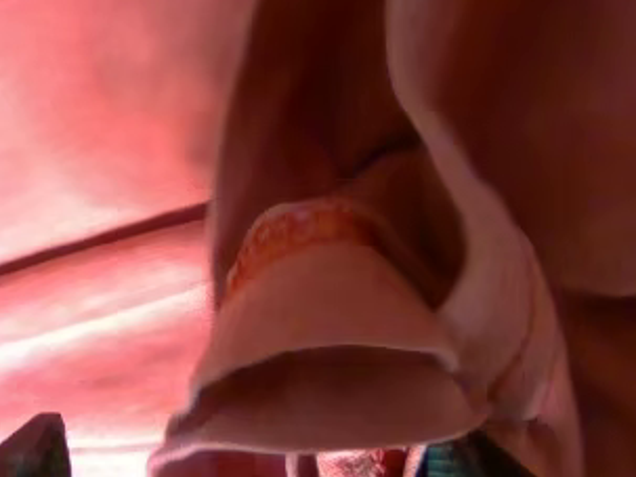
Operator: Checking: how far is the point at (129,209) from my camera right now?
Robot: I'd estimate 121 mm.
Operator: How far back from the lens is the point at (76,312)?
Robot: I'd estimate 133 mm.
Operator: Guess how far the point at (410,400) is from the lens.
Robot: The camera is 88 mm from the point at (410,400).
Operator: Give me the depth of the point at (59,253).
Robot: The point at (59,253) sits about 128 mm away.
